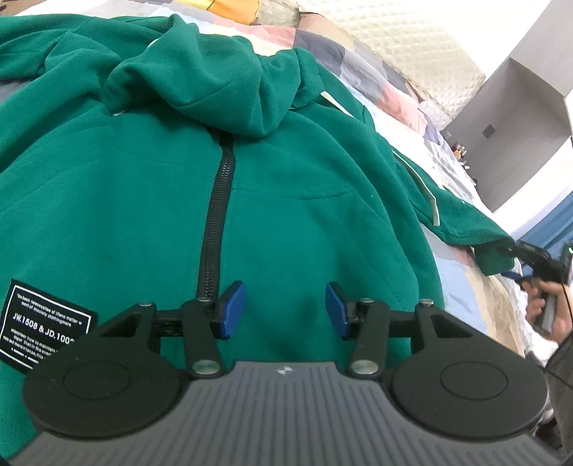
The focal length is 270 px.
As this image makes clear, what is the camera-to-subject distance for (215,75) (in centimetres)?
19.2

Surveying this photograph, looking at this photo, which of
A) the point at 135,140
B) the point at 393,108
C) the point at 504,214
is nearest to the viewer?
the point at 135,140

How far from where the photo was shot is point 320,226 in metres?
0.214

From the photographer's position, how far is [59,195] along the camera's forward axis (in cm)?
11.4

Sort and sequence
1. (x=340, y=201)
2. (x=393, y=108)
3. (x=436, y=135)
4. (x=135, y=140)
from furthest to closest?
(x=436, y=135) > (x=393, y=108) > (x=340, y=201) > (x=135, y=140)

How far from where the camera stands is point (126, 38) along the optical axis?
0.227 metres

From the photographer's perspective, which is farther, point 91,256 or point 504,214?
point 504,214

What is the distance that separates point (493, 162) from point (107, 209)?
1.904 metres

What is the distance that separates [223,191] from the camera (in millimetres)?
196

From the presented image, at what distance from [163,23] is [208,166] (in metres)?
0.267

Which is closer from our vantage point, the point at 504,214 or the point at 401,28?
the point at 401,28

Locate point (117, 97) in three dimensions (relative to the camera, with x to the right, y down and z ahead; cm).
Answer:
(-15.0, -11.1, 17.9)

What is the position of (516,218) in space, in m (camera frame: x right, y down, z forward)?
(1.544, -0.051, 1.352)

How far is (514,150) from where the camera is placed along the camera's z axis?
1194 mm

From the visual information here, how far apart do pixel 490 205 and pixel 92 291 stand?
5.973 feet

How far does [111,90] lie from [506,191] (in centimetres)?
181.3

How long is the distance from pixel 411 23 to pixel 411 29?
1.15 inches

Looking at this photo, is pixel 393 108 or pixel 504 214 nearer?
pixel 393 108

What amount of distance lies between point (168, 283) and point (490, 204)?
178.3cm

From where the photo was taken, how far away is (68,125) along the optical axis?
13.4 centimetres

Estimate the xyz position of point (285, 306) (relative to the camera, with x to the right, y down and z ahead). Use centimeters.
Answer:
(-0.3, 4.9, 16.0)

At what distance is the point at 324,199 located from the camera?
0.754 feet

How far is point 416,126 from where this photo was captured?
85.4 centimetres
